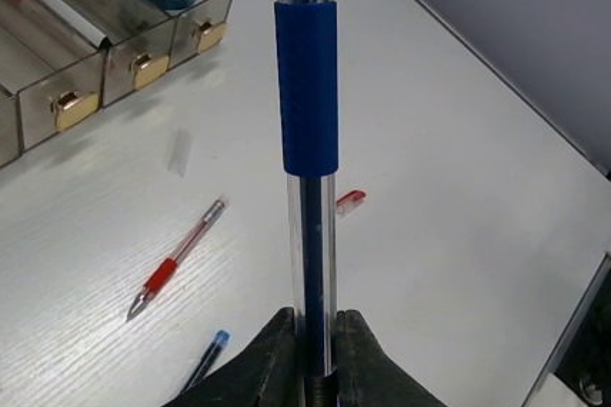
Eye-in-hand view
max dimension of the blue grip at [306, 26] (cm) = 2.8
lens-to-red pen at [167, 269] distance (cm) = 42.1
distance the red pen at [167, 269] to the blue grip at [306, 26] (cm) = 35.8
